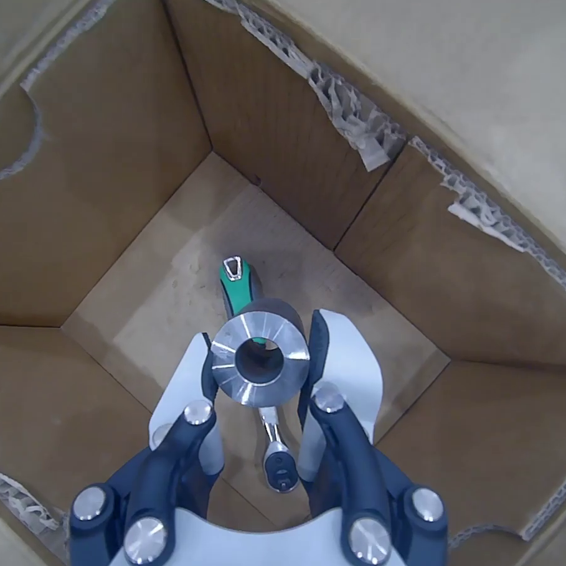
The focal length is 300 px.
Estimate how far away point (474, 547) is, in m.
0.131
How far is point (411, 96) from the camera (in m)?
0.106
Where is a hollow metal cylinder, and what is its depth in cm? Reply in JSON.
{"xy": [260, 373], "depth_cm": 11.4}
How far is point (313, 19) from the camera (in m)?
0.109
